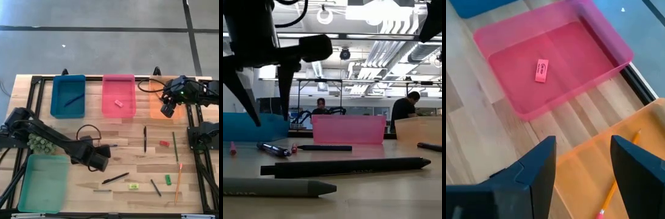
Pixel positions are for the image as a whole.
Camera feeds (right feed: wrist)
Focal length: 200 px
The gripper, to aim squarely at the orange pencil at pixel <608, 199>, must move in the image down.
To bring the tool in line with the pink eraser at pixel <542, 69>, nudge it left.
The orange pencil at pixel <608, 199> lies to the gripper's right.
